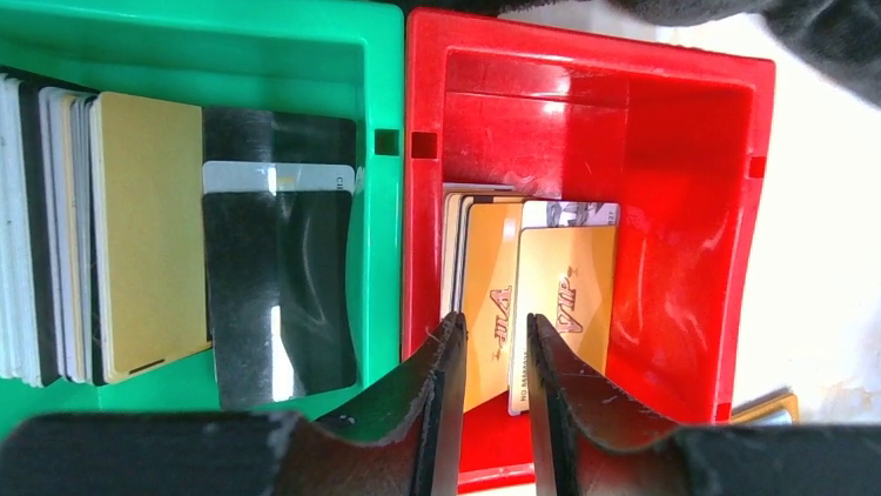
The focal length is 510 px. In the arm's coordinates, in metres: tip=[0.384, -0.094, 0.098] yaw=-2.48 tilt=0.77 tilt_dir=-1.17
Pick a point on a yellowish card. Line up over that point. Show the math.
Yellowish card: pixel (492, 226)
Going straight down, the gripper lands at: (468, 297)
Gap right in the picture ≈ 0.010 m
Gap up in the picture ≈ 0.026 m
Picture right, in the arm's axes = (cos(yaw), sin(yaw)) = (cos(-2.48), sin(-2.48)) = (-0.789, -0.614)
Picture up, in the arm's axes = (-sin(yaw), cos(yaw)) = (0.614, -0.789)
Move = gap right · picture right + gap up · picture up = 0.010 · (-0.789, -0.614) + 0.026 · (0.614, -0.789) = (0.008, -0.027) m
Goal = tip + move = (0.384, -0.094) + (0.008, -0.027) = (0.392, -0.121) m
Distance to move = √(0.008² + (-0.027)²) = 0.028 m
Already lined up (within 0.02 m)? 0.028 ≥ 0.02, so no
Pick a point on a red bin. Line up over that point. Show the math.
Red bin: pixel (572, 114)
Going straight down, the gripper lands at: (468, 297)
Gap right in the picture ≈ 0.052 m
Gap up in the picture ≈ 0.073 m
Picture right, in the arm's axes = (cos(yaw), sin(yaw)) = (cos(-2.48), sin(-2.48)) = (-0.789, -0.614)
Picture up, in the arm's axes = (-sin(yaw), cos(yaw)) = (0.614, -0.789)
Move = gap right · picture right + gap up · picture up = 0.052 · (-0.789, -0.614) + 0.073 · (0.614, -0.789) = (0.004, -0.090) m
Goal = tip + move = (0.384, -0.094) + (0.004, -0.090) = (0.388, -0.184) m
Distance to move = √(0.004² + (-0.090)²) = 0.090 m
Already lined up (within 0.02 m)? 0.090 ≥ 0.02, so no
